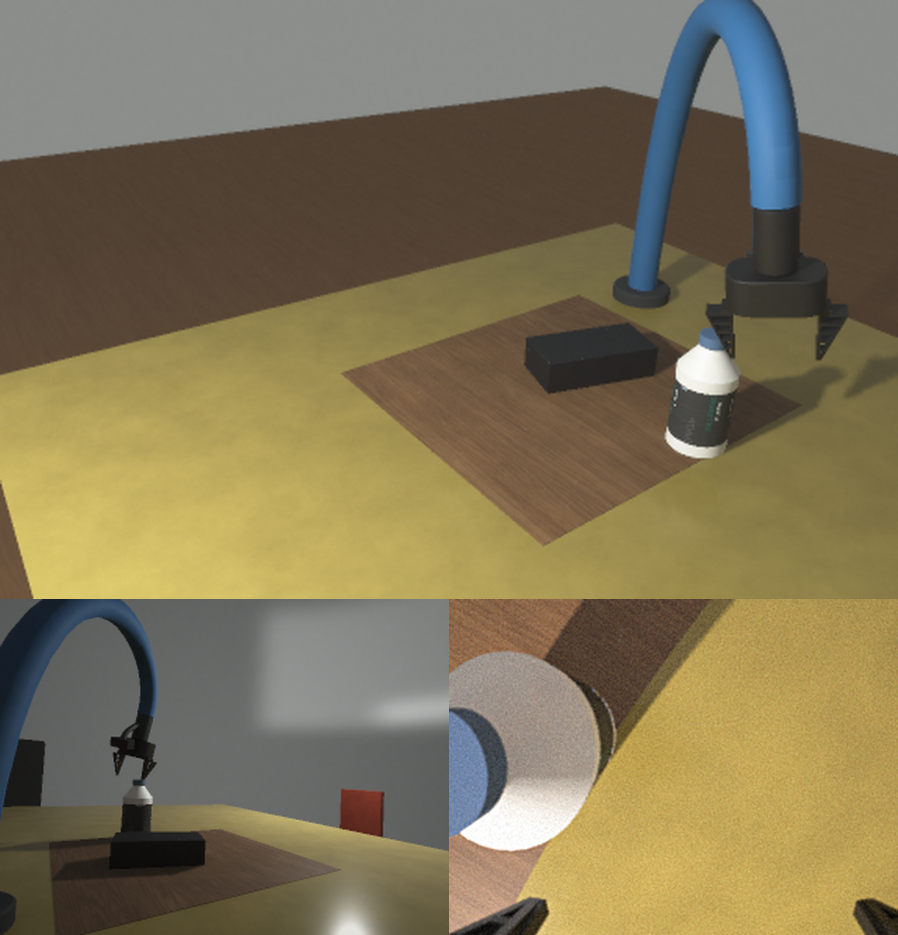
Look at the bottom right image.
Give me the depth of the spot at pixel [745, 673].
=> 21.4 cm
What depth does the camera see the spot at pixel [658, 918] at?
=> 23.2 cm
The spot at pixel [811, 743]: how much farther than the bottle at [470, 757]?
=> 15.5 cm
